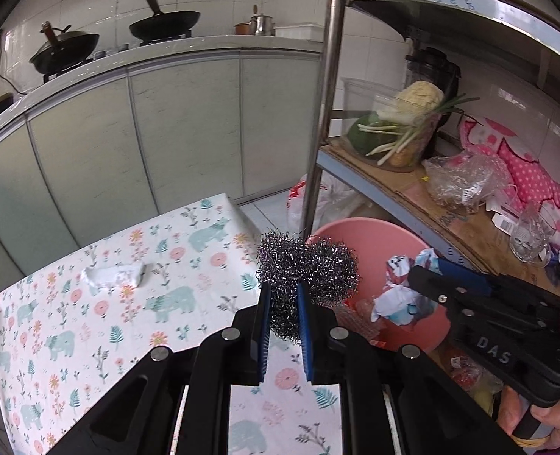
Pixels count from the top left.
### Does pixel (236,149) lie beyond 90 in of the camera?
nope

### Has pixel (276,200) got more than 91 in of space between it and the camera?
nope

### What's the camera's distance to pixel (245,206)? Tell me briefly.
Roughly 45.0 in from the viewpoint.

